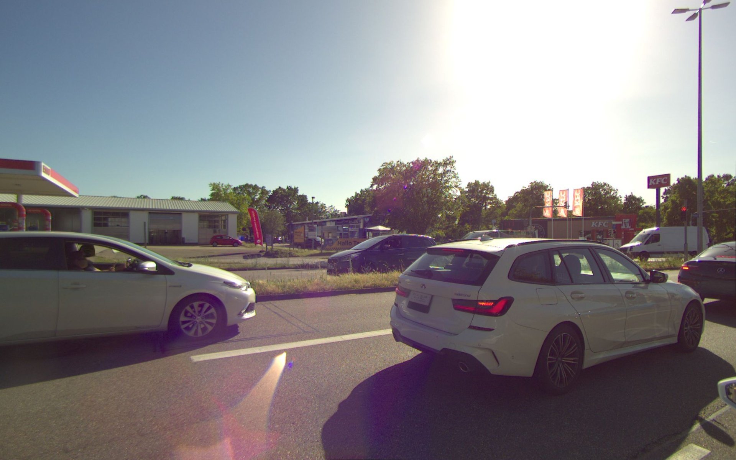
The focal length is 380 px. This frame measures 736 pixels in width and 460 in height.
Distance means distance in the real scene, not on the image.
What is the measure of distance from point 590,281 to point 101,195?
64123 mm

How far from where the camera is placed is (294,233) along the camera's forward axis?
35.5m

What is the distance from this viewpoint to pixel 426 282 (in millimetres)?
3756

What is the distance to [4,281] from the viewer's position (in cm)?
419

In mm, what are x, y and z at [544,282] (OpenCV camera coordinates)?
(1708, 469, 3712)

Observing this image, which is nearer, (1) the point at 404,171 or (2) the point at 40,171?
(2) the point at 40,171

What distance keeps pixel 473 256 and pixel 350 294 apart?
544 cm

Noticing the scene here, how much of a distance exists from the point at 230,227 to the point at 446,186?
35415mm

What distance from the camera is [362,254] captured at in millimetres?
10937

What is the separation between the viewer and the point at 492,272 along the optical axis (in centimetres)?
351

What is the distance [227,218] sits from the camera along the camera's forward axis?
54633 millimetres

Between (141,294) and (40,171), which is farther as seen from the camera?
(40,171)

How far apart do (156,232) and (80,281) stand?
173 feet

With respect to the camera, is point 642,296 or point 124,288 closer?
point 642,296

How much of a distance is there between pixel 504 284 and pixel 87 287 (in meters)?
4.79

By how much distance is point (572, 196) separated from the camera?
5631 centimetres

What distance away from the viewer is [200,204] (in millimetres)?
55171

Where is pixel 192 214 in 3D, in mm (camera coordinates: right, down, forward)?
(-24712, -2452, 52207)

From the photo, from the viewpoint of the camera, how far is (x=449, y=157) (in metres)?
33.4

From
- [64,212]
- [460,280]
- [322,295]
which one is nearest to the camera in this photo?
[460,280]

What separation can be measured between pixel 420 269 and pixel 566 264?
159 cm

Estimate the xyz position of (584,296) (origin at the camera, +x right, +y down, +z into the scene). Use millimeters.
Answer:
(2167, 625, 3834)

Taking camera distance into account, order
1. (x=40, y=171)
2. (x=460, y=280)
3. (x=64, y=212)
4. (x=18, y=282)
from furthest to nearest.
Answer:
(x=64, y=212)
(x=40, y=171)
(x=18, y=282)
(x=460, y=280)
